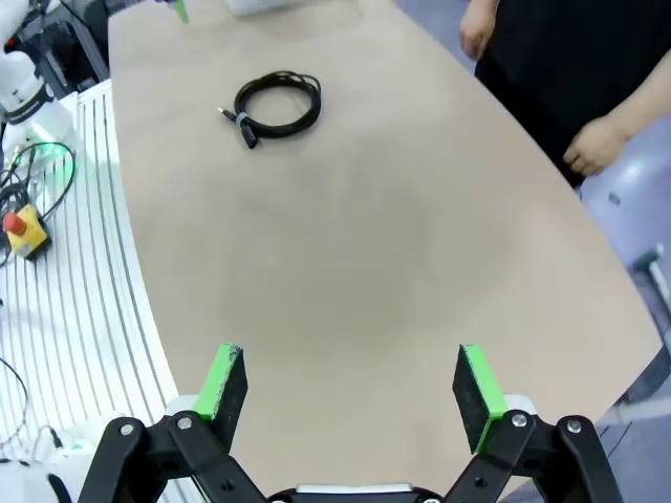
Input: How far back from the lens is the yellow stop button seen at (23, 232)? Reply in plain English.
Output: The camera's distance to the yellow stop button seen at (23, 232) comes out to 0.539 m.
Input: Report the depth value at pixel (165, 200). Reply in plain English.
Output: From the lens, pixel (165, 200) is about 0.468 m away.
Input: Tell me the distance from the viewpoint to pixel (576, 315). Reply in plain English.
Output: Pixel (576, 315) has a depth from the camera of 0.416 m.
Input: Quick one: depth of pixel (186, 226)? Reply in plain English.
Output: The range from the camera to pixel (186, 226) is 0.452 m.
Input: I'd like to know which is nearer the camera: pixel (118, 216) or pixel (375, 150). Reply in plain English.
Output: Between pixel (118, 216) and pixel (375, 150), the one that comes first in depth is pixel (375, 150).
Input: Say the depth of pixel (544, 306). Reply in plain English.
Output: Pixel (544, 306) is at a depth of 0.420 m.
